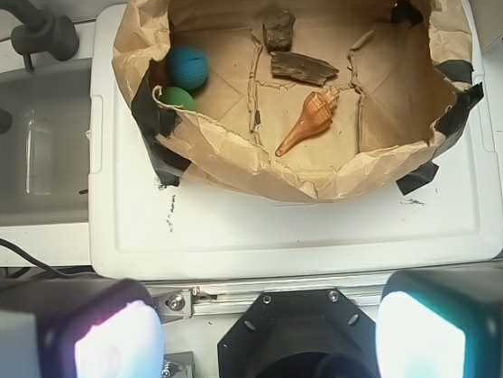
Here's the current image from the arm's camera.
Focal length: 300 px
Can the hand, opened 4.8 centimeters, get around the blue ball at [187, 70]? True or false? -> true
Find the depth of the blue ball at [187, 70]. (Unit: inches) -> 10.8 inches
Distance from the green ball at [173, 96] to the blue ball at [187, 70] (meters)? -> 0.029 meters
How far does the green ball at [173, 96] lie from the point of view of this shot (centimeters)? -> 26.9 centimeters
